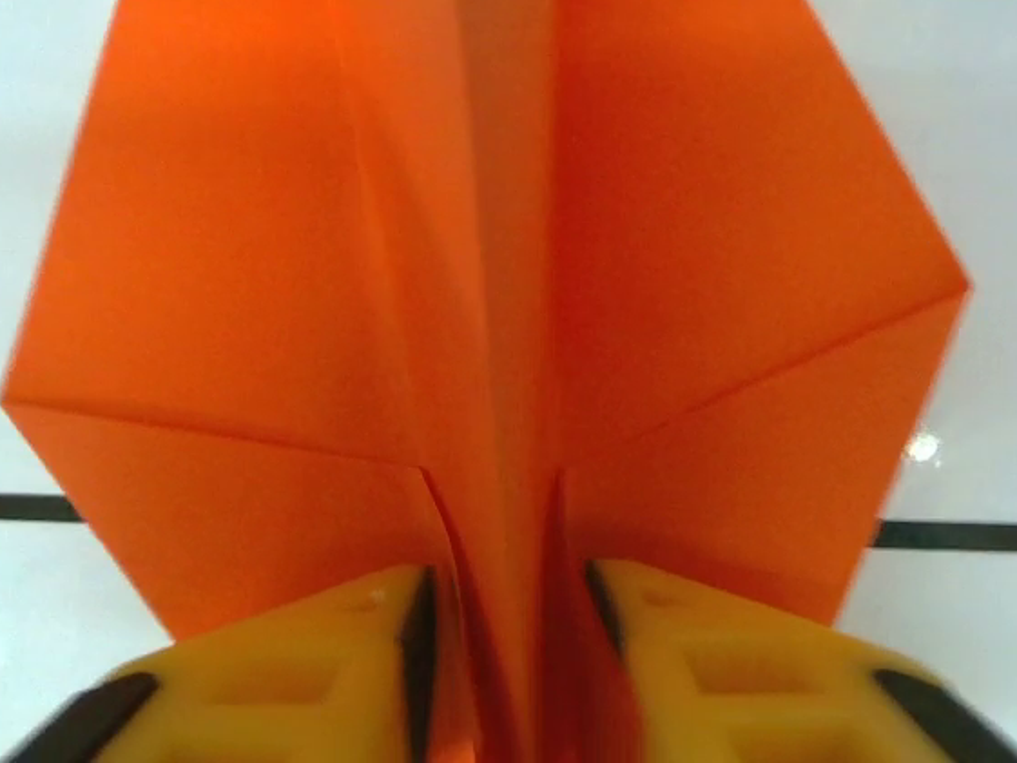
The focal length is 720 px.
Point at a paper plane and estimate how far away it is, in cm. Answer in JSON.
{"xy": [495, 258], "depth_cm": 8.8}
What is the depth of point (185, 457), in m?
0.091
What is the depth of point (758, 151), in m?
0.090
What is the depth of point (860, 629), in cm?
9.7
